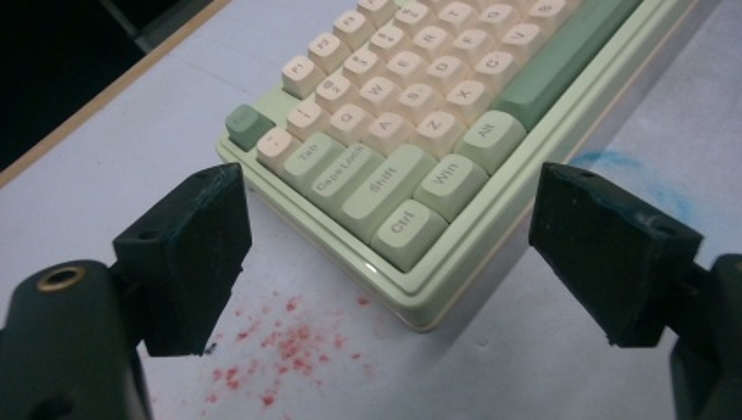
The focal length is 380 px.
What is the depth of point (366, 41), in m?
0.196
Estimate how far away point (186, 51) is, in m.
0.347
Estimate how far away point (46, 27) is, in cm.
124.1
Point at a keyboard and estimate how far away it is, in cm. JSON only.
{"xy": [443, 91], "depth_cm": 16.0}
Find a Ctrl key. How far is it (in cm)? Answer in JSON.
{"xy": [408, 233], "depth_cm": 12.4}
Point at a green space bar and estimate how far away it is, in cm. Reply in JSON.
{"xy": [545, 79], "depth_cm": 14.2}
